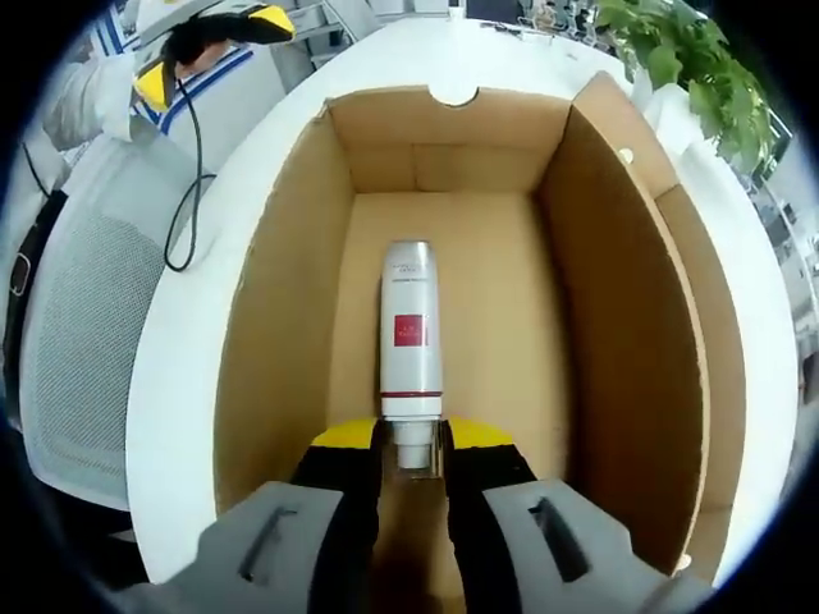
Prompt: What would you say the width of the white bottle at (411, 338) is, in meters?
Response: Approx. 0.028 m.

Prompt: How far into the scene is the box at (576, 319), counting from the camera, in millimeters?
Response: Approx. 139 mm.

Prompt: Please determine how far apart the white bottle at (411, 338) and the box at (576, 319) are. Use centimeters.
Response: Approx. 9.9 cm.

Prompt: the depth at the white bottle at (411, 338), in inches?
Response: Approx. 4.9 in.

